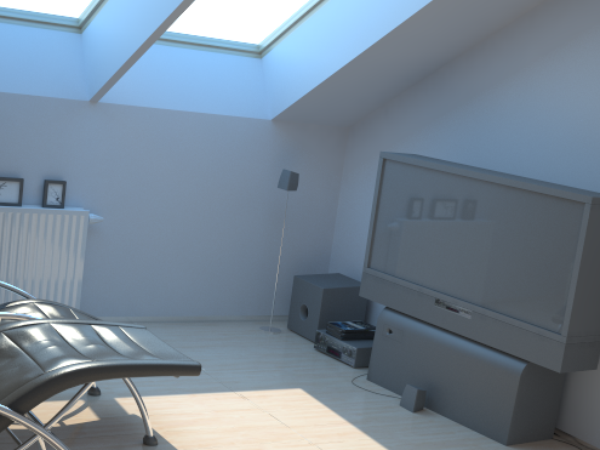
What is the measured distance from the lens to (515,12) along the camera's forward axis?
6.60m

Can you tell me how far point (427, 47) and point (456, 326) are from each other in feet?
6.04

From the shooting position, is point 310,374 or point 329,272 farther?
point 329,272

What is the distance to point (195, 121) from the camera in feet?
24.6

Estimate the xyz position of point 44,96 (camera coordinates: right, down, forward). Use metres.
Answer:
(-1.63, -0.82, 6.89)

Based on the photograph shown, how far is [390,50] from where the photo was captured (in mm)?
6899

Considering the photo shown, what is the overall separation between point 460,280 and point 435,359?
0.50 m

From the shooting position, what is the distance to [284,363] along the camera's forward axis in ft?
23.0

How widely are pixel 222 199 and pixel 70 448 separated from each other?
2990 millimetres

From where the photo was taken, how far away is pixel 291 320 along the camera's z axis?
7.88m

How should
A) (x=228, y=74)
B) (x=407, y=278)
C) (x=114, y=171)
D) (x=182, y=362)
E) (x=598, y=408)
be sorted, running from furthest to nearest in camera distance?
(x=228, y=74)
(x=114, y=171)
(x=407, y=278)
(x=598, y=408)
(x=182, y=362)

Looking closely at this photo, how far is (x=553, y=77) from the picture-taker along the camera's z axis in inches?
252

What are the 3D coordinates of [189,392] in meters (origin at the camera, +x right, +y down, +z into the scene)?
(-0.63, 0.96, 6.12)

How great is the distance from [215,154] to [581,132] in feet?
8.62

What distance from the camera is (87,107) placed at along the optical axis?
706 cm

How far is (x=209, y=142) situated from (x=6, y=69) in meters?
1.48

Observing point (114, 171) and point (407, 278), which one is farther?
point (114, 171)

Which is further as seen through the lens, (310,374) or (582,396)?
(310,374)

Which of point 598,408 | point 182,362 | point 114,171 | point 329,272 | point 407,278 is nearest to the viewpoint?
point 182,362

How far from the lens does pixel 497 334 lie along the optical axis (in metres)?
6.06

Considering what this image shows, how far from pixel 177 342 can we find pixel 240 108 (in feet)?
5.73

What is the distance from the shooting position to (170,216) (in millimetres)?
7523

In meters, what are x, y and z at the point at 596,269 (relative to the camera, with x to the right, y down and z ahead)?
(1.58, 0.24, 5.71)
